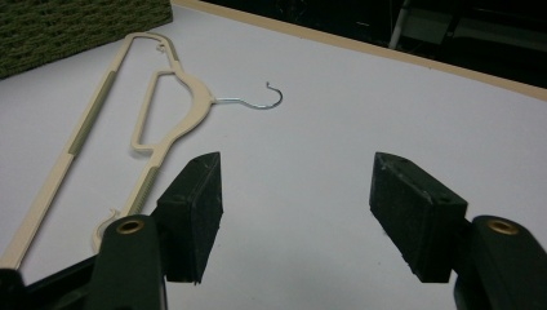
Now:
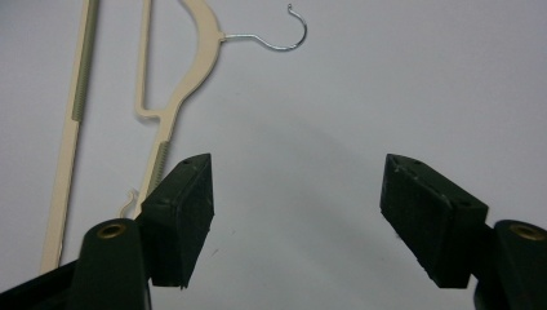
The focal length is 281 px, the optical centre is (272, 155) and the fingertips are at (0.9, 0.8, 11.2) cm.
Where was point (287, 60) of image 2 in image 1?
[267, 114]
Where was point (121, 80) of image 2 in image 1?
[122, 127]
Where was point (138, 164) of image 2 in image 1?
[125, 187]
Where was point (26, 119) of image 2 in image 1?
[23, 154]
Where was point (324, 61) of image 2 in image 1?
[298, 114]
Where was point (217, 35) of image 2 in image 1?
[208, 98]
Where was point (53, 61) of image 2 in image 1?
[63, 115]
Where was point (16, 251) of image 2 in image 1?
out of view
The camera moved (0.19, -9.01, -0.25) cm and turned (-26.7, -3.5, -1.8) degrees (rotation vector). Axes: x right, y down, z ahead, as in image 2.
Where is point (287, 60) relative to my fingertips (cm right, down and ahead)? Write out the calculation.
Same point in image 1: (267, 114)
Lens distortion: small
Without the rotation = (267, 114) rotated by (26.7, 3.5, 1.8) degrees = (289, -42)
Disparity in y = -42 - 60 = -102 px
Pixels from centre = -42 - 155 = -197 px
Depth = (focal length * move down - pixels from centre * move ahead) / disparity = (281 * (-9.01) - (-197) * (-0.25)) / (-102) = (-2531.81 - 49.25) / (-102) = -2581.06 / (-102) = 25.3 cm
Right of the camera = (x - centre x) * depth / focal length = (287 - 272) * 25.3 / 281 = 1.4 cm
Down from the camera = (y - centre y) * depth / focal length = (60 - 155) * 25.3 / 281 = -8.6 cm
From the fingertips = (right, down, depth) - fingertips = (1.4, -8.6, 25.3) - (0.9, 0.8, 11.2) = (0.5, -9.4, 14.1) cm
Would closing now pinch that exact spot? no
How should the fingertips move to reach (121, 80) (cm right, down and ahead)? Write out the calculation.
Same point in image 1: (122, 127)
Lens distortion: small
Without the rotation = (122, 127) rotated by (26.7, 3.5, 1.8) degrees = (123, -25)
Disparity in y = -25 - 80 = -105 px
Pixels from centre = -25 - 155 = -180 px
Depth = (focal length * move down - pixels from centre * move ahead) / disparity = (281 * (-9.01) - (-180) * (-0.25)) / (-105) = (-2531.81 - 45) / (-105) = -2576.81 / (-105) = 24.5 cm
Right of the camera = (x - centre x) * depth / focal length = (121 - 272) * 24.5 / 281 = -13.2 cm
Down from the camera = (y - centre y) * depth / focal length = (80 - 155) * 24.5 / 281 = -6.5 cm
From the fingertips = (right, down, depth) - fingertips = (-13.2, -6.5, 24.5) - (0.9, 0.8, 11.2) = (-14.1, -7.3, 13.3) cm
Would closing now pinch that exact spot? no
